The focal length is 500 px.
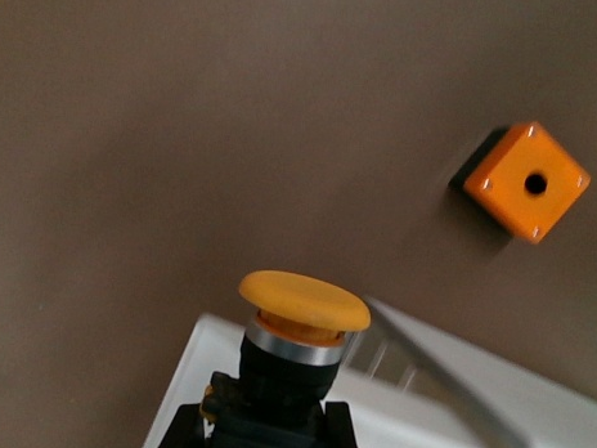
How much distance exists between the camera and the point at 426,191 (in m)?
0.478

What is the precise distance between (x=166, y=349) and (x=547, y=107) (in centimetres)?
43.1

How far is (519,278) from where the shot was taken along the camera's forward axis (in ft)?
1.652

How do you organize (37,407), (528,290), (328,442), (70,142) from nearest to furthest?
1. (328,442)
2. (70,142)
3. (37,407)
4. (528,290)

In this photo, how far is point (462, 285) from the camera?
49.6cm

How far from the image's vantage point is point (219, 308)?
46.8cm

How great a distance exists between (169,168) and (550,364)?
1.443 feet

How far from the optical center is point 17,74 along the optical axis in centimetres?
41.9

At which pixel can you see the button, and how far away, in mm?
(300, 322), 146 mm

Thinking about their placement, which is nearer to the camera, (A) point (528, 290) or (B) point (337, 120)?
(B) point (337, 120)

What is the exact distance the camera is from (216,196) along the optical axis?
0.454m

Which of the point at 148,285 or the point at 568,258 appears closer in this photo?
the point at 148,285

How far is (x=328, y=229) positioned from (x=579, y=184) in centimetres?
22.3

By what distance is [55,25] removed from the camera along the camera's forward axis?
1.369 feet

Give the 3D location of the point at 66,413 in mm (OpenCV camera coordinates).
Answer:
(-222, 181, 463)

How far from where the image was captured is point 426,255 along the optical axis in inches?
19.19

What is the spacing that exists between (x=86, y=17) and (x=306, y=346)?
389 mm

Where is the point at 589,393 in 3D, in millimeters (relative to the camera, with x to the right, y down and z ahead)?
(319, 186, 535)
